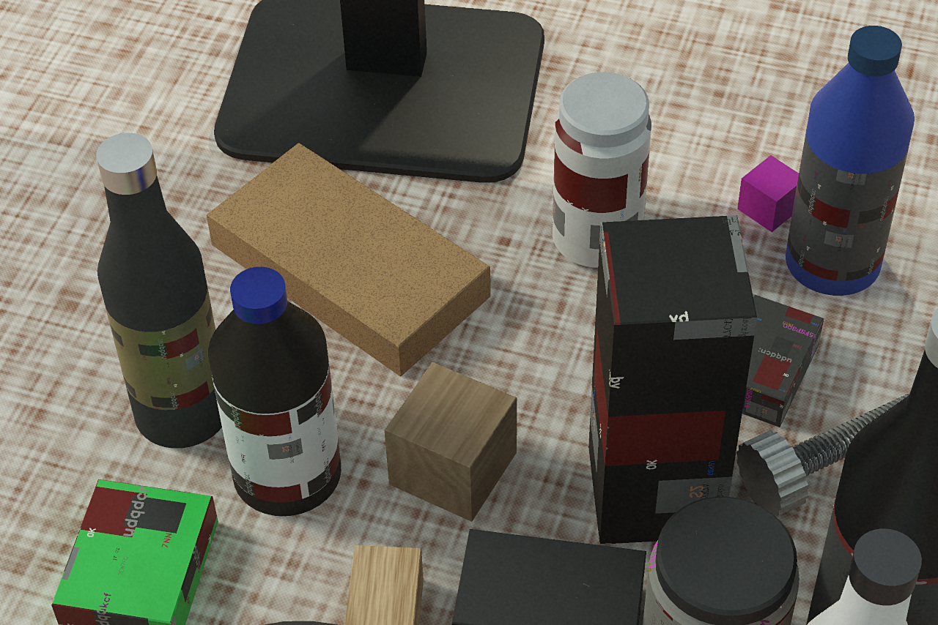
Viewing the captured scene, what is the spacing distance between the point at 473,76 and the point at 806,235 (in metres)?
0.29

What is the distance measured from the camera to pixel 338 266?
4.044ft

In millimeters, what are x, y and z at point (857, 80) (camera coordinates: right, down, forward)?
(230, -138, 1132)

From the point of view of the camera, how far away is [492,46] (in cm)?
139.4

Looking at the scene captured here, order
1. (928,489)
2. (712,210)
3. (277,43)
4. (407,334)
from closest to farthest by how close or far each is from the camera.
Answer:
1. (928,489)
2. (407,334)
3. (712,210)
4. (277,43)

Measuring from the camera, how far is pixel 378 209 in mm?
1264

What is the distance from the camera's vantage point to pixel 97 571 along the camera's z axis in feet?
3.58

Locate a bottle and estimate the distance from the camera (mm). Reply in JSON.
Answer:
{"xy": [275, 398], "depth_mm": 1059}

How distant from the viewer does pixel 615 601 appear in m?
1.06

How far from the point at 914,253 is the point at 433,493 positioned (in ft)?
1.23

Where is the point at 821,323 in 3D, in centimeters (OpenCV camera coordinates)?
(22.1, 0.7, 120.1)

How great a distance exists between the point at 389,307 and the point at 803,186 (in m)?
0.27

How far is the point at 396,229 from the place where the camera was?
1.25 metres

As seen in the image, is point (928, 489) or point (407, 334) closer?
point (928, 489)

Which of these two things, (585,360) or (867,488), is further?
(585,360)

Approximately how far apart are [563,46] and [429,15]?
0.10 m

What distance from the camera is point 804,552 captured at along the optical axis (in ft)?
3.70

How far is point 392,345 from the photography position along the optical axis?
1195mm
